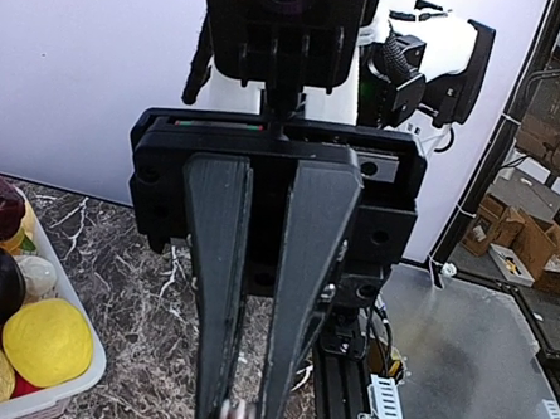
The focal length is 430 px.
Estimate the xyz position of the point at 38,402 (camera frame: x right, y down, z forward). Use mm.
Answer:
(-188, 151, 278)

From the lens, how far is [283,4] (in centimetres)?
8.8

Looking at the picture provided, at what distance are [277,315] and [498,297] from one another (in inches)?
37.33

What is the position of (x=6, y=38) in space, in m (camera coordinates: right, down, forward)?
(-0.494, -0.334, 0.649)

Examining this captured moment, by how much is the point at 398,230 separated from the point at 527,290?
126.83 inches

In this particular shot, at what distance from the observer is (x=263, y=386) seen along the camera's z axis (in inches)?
3.74

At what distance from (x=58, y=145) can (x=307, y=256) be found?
79.0 cm

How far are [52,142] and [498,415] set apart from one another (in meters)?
0.929

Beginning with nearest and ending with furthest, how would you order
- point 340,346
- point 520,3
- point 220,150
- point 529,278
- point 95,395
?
1. point 220,150
2. point 95,395
3. point 340,346
4. point 520,3
5. point 529,278

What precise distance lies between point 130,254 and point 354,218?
0.568m

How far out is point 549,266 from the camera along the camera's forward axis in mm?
2800

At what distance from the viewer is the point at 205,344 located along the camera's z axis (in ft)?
0.325

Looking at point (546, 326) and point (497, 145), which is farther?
point (546, 326)

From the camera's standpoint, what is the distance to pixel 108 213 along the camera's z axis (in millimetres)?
703

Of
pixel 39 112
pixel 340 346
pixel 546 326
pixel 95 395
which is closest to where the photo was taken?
pixel 95 395

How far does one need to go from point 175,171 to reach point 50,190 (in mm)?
688

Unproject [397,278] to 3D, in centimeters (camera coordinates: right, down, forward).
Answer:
(22.9, 13.0, 81.3)

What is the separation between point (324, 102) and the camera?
0.497ft

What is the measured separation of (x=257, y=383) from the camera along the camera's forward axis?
1.629ft

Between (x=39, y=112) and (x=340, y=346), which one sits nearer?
(x=340, y=346)

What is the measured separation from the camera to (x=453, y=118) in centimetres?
45.8

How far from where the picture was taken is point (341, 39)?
96 millimetres

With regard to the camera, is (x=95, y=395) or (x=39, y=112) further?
(x=39, y=112)
